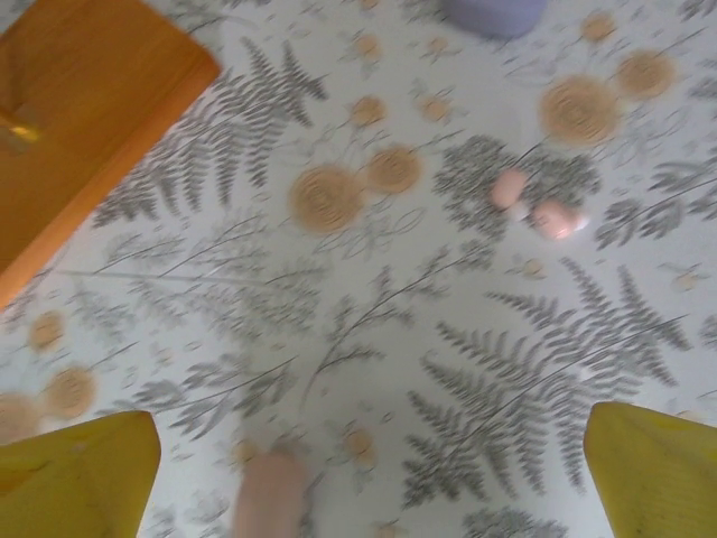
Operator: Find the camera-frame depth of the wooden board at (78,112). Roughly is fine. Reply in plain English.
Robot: Seen from the camera, the wooden board at (78,112) lies at a depth of 25 centimeters.
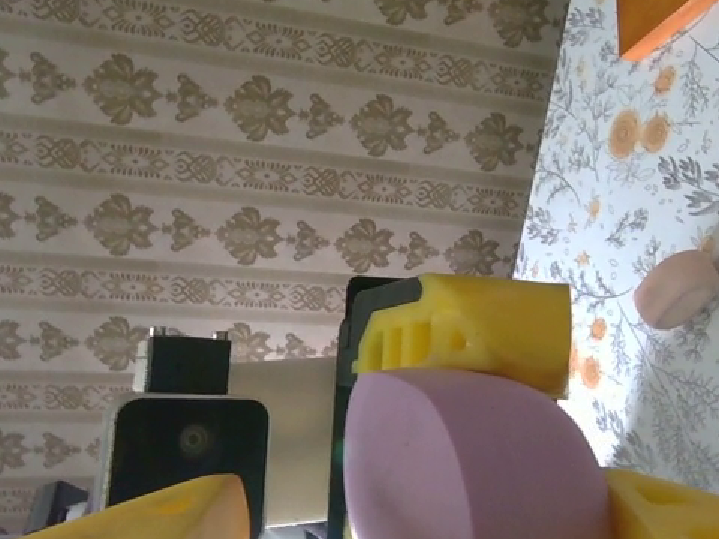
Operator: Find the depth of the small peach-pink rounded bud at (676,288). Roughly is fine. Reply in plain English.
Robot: Seen from the camera, the small peach-pink rounded bud at (676,288) lies at a depth of 35 centimeters.
